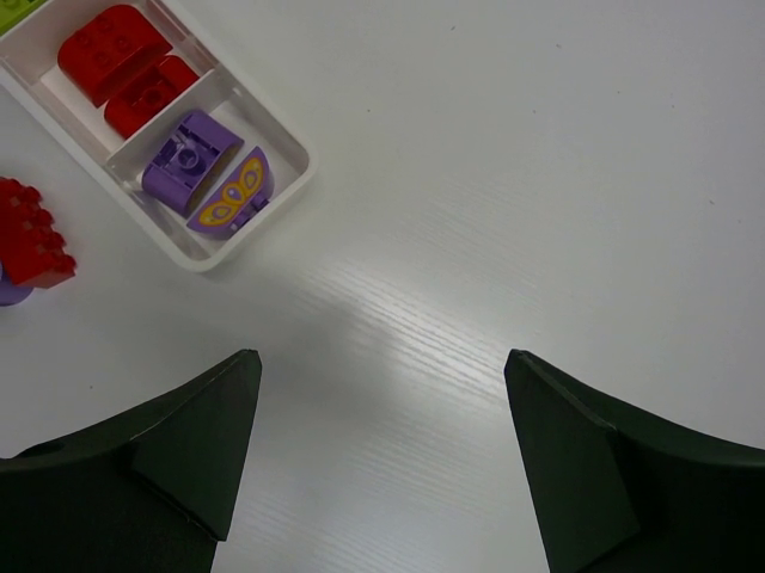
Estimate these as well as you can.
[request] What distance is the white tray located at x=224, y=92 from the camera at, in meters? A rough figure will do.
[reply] 0.30 meters.
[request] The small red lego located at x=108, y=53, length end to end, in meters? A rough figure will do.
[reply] 0.06 meters.
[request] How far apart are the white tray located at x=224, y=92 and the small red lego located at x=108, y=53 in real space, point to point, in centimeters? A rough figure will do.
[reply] 7 centimeters.
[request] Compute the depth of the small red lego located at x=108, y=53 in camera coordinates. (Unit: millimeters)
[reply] 281 millimeters.
